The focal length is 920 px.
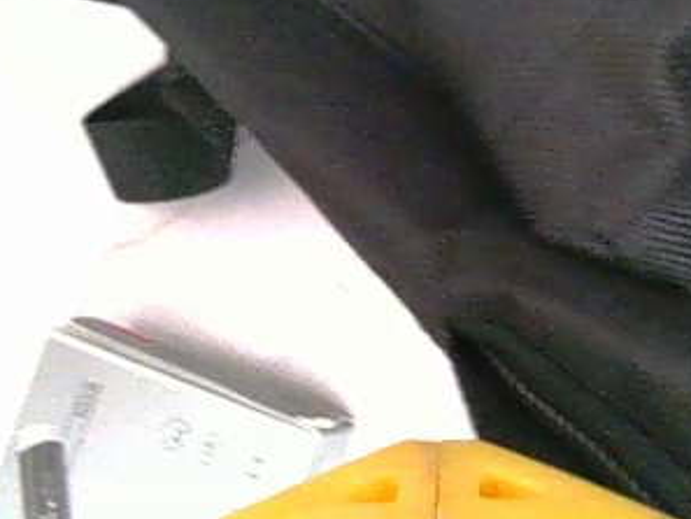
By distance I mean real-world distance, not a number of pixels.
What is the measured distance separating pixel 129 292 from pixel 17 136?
72mm

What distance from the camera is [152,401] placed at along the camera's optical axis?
25.6 centimetres

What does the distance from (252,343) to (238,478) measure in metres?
0.05

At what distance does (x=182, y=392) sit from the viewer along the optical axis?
0.835 feet

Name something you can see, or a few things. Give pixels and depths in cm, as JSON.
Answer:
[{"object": "packet", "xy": [133, 487], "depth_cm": 25.6}]

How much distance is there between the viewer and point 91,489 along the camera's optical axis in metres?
0.26

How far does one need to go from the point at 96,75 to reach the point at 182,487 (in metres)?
0.14

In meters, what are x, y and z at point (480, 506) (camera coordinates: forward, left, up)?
(0.078, -0.011, -0.020)

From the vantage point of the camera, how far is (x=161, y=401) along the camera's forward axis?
256 millimetres

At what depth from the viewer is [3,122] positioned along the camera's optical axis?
0.33 m

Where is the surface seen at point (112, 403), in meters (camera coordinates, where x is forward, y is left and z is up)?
(0.259, 0.062, -0.038)

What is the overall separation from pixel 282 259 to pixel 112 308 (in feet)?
0.20

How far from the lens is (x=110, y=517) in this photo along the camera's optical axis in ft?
0.84

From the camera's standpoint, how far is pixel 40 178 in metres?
0.32

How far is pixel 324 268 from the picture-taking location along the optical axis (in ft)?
0.94
